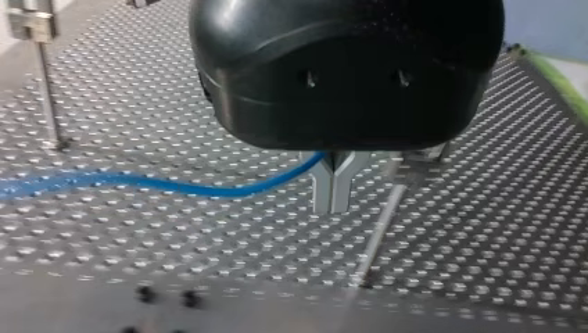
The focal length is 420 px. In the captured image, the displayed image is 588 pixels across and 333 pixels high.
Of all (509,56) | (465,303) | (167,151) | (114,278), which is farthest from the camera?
(509,56)

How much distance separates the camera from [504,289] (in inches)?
13.84

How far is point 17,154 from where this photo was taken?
0.377 metres

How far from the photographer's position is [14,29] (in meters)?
0.319

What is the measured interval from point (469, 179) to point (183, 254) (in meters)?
0.317

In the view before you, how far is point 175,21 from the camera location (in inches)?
26.56

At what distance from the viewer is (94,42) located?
0.572m

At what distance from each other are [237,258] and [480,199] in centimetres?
26.7

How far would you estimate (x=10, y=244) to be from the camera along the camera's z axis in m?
0.306

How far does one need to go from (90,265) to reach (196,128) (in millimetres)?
199

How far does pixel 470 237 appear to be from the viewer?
1.294 ft

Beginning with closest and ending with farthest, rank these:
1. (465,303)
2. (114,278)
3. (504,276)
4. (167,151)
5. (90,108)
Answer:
(114,278)
(465,303)
(504,276)
(167,151)
(90,108)

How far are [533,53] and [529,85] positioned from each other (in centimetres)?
19.3

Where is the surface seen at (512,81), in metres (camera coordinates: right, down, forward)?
(0.361, -0.166, 0.714)

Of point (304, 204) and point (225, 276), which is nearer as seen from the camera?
point (225, 276)

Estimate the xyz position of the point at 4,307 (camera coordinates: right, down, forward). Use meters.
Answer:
(-0.187, 0.081, 0.267)

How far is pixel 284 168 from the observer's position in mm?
429

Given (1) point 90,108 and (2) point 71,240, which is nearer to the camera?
(2) point 71,240

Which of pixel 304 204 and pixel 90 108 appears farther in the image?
pixel 90 108

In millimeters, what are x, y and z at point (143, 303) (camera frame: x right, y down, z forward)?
(-105, 84, 286)

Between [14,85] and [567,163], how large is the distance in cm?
65.8

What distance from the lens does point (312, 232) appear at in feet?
1.206

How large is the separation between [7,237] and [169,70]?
0.306 meters
